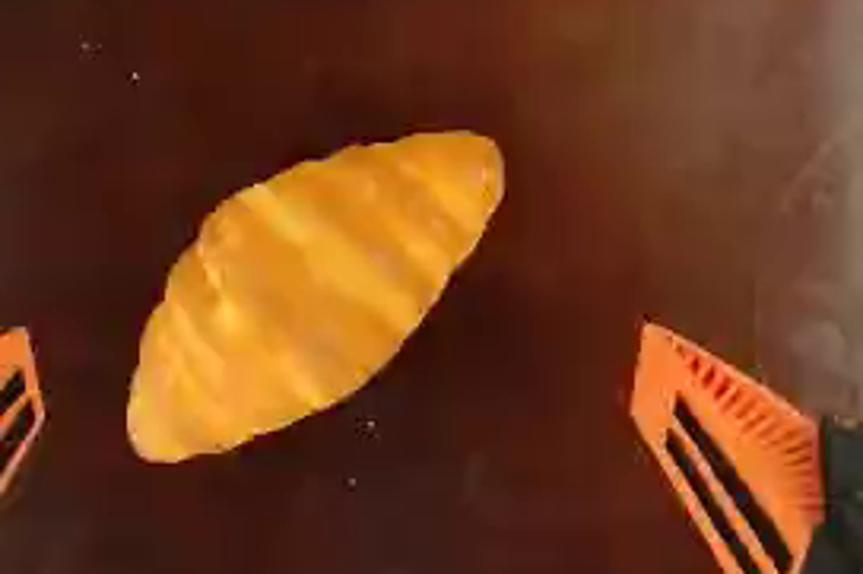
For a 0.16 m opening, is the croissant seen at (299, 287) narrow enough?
yes
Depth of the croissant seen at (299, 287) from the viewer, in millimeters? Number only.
207
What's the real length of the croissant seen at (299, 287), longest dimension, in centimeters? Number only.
11.8
